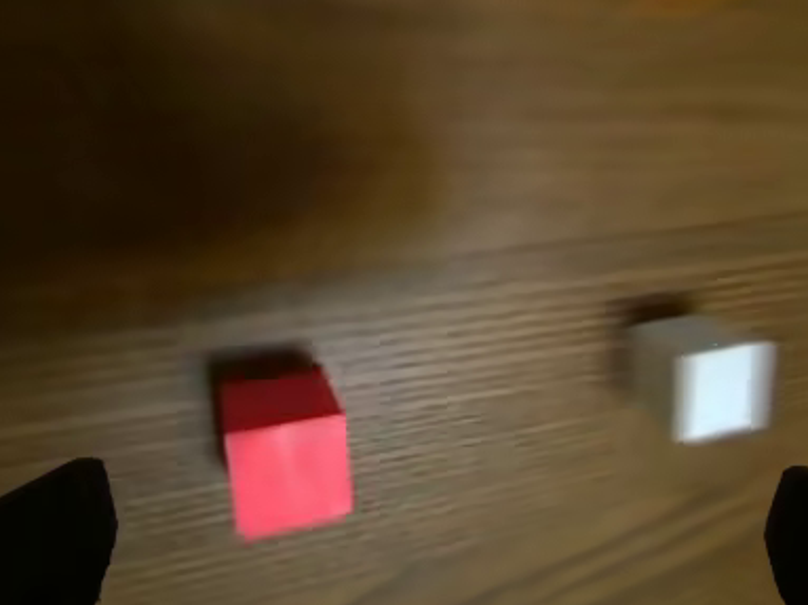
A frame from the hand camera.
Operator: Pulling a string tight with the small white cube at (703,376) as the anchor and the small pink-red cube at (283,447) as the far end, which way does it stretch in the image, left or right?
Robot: left
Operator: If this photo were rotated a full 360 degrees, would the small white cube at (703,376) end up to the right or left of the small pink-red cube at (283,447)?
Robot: right
